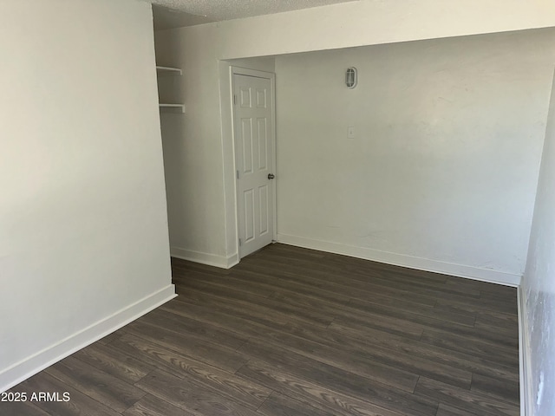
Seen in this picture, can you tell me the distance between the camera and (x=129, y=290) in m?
3.02

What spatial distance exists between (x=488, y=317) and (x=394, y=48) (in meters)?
2.45

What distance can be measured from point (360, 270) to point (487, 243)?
118 cm

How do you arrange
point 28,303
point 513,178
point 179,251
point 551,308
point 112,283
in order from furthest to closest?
point 179,251 → point 513,178 → point 112,283 → point 28,303 → point 551,308

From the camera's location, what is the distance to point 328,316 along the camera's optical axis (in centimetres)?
308

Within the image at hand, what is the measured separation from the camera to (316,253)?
448 cm

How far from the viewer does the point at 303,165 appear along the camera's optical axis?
447 centimetres

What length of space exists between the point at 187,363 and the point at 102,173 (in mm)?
1360

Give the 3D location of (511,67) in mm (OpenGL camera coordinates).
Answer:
(1900, 1145, -3264)

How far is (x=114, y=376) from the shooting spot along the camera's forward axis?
2389mm

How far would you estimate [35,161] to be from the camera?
7.56 feet

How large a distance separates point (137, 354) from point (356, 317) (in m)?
1.58

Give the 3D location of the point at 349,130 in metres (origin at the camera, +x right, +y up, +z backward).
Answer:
(0.74, 0.79, -4.10)

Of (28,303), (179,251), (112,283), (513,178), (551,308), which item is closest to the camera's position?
(551,308)

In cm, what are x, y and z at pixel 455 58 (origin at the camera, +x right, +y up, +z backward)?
(154, 129, -346)

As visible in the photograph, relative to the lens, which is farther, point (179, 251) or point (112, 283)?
point (179, 251)

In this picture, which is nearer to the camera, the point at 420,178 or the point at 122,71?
the point at 122,71

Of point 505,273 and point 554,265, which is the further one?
point 505,273

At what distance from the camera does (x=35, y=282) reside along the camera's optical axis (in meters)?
2.40

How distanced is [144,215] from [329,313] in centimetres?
161

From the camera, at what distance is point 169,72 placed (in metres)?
3.87

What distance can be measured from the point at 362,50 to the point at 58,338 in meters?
3.46

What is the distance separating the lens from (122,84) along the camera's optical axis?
9.11 ft
